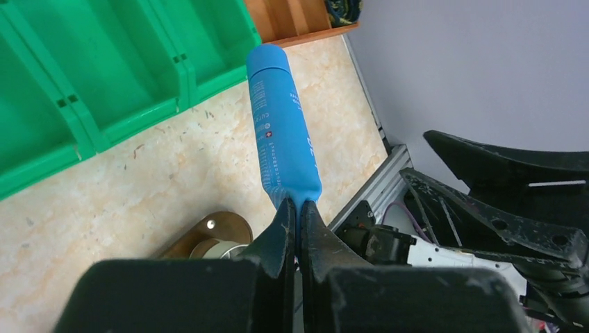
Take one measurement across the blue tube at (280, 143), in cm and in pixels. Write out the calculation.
True span ≈ 3.0 cm
Opposite edges: (257, 149), (309, 137)
Apparent span = √((309 - 257)² + (149 - 137)²) = 53 px
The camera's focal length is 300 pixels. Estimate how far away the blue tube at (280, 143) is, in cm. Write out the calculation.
Depth = focal length · true span / apparent span = 300 · 3.0 / 53 = 17.0 cm
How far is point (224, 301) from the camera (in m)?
0.03
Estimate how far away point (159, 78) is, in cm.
38.0
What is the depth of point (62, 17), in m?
0.33
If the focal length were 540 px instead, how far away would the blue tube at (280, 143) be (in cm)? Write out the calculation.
Depth = focal length · true span / apparent span = 540 · 3.0 / 53 = 30.6 cm
